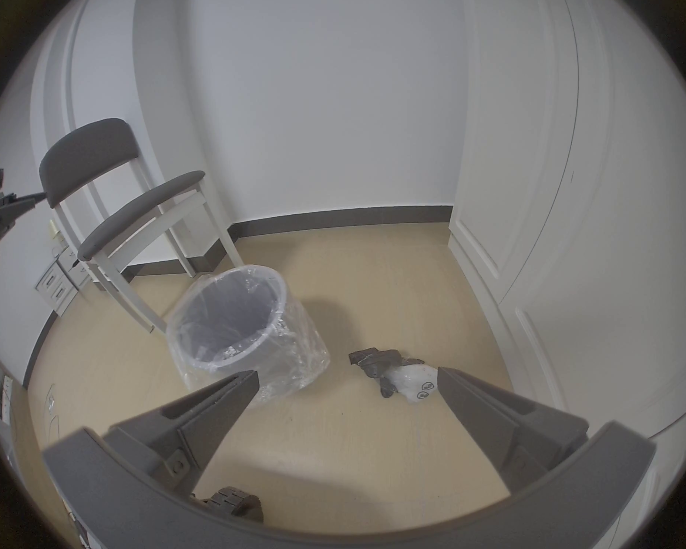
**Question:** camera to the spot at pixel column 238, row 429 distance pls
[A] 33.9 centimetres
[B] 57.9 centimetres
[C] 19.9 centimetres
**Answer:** [A]

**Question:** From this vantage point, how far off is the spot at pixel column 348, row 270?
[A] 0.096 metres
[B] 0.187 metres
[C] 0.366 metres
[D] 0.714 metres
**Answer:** [D]

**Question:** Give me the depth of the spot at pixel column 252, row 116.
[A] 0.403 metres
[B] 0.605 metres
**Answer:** [B]

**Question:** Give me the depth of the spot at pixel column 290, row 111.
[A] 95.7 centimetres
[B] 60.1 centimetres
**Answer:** [B]

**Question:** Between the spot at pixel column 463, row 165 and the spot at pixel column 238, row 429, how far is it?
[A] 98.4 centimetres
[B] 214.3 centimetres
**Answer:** [A]

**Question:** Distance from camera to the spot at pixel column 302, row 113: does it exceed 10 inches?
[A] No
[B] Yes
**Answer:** [B]

